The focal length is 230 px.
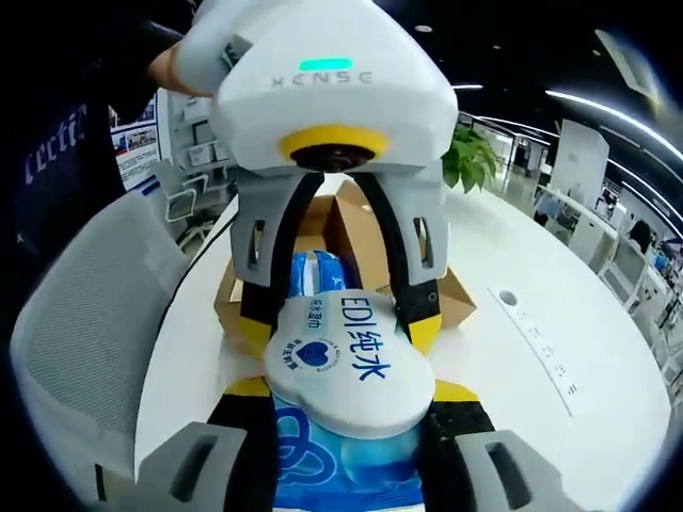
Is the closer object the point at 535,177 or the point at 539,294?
the point at 539,294

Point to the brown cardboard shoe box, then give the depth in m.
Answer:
(358, 240), 0.303 m

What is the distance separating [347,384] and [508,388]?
262 millimetres

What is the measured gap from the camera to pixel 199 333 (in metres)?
0.259

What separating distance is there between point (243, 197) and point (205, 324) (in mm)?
263

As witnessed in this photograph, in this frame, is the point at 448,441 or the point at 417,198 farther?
the point at 417,198

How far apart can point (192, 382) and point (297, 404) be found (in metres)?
0.226

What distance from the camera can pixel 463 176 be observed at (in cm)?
55.5

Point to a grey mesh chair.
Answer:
(85, 320)

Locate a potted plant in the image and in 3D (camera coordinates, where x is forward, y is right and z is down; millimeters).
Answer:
(470,160), at (505, 326, -316)

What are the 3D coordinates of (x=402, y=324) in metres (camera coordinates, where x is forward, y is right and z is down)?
(0.119, 0.028, 0.028)

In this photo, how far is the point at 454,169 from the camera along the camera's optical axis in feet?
1.763

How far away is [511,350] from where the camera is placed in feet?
0.842

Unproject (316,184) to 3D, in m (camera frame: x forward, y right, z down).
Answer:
(0.102, -0.017, -0.044)

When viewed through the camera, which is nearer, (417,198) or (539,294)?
(417,198)

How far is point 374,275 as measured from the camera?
24.5 cm

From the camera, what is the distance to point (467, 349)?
26.4cm

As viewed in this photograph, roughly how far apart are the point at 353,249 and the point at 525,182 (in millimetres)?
6027

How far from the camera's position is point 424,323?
0.389 feet

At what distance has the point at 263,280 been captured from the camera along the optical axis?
0.365ft
